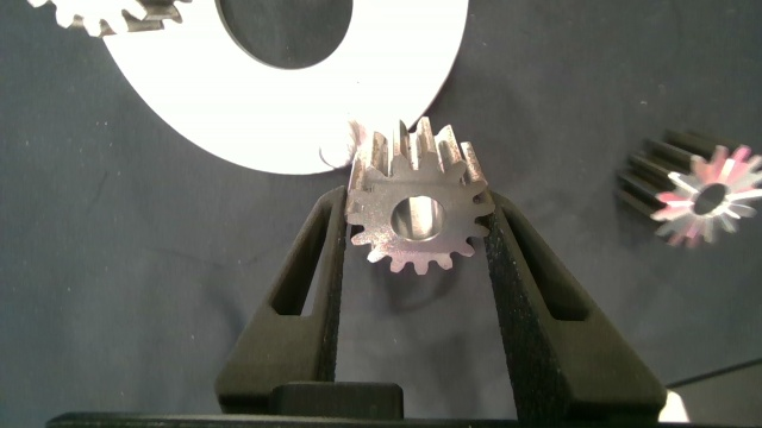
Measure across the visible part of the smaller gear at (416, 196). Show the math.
True span ≈ 3.9 cm
Edge pixels: (346, 211), (486, 183)
Apparent span = √((486 - 346)² + (211 - 183)²) = 143 px
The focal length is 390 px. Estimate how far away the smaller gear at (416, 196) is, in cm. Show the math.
Distance = focal length · true span / apparent span = 390 · 3.9 / 143 = 10.6 cm
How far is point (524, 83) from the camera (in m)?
0.170
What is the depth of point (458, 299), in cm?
22.3
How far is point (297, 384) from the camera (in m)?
0.061
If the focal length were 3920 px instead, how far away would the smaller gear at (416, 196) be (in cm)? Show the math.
Distance = focal length · true span / apparent span = 3920 · 3.9 / 143 = 106.9 cm
